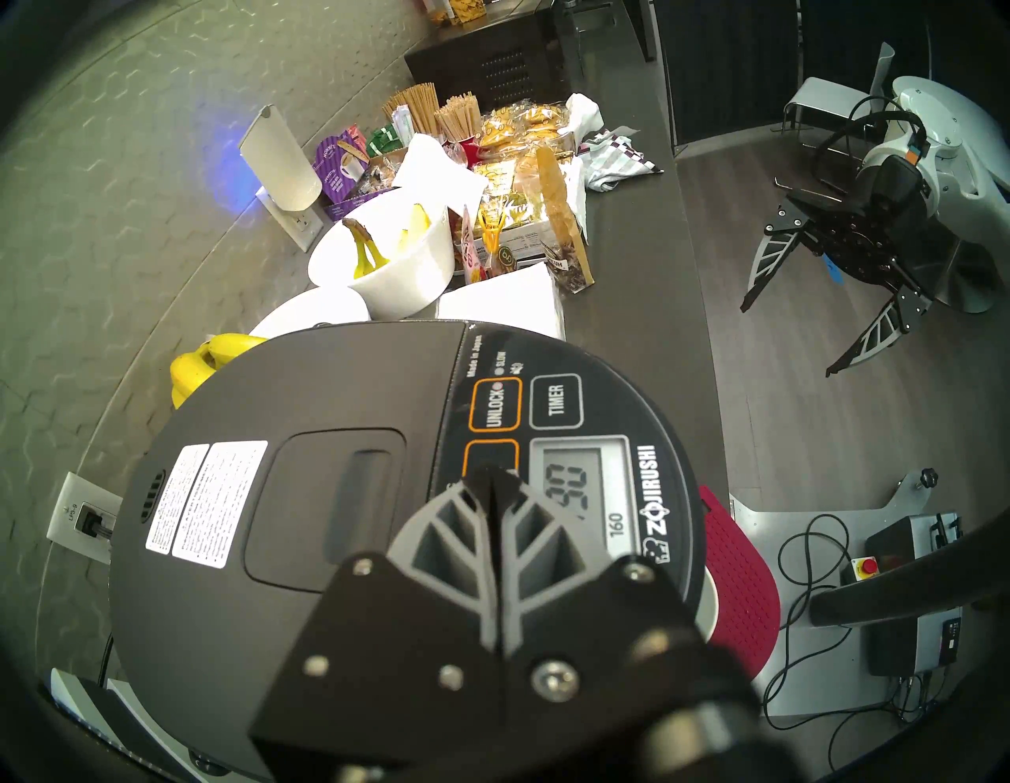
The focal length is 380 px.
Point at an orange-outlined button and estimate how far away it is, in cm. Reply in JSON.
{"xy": [510, 387], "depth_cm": 13.7}
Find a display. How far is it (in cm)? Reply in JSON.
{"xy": [584, 474], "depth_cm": 11.4}
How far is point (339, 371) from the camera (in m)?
0.17
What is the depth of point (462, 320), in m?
0.17
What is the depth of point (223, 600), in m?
0.12
